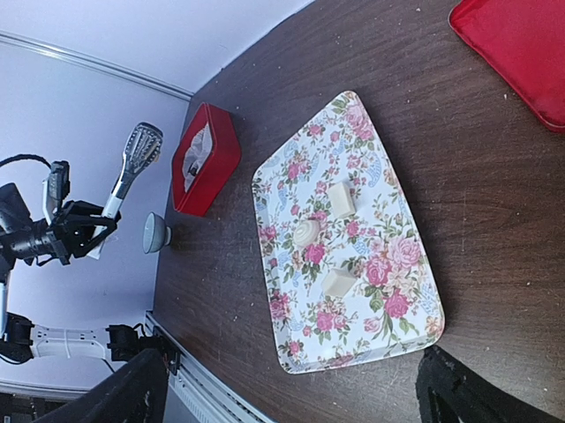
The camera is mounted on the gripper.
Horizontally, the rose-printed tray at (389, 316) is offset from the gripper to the right.
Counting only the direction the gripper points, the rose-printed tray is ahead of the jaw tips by five inches.
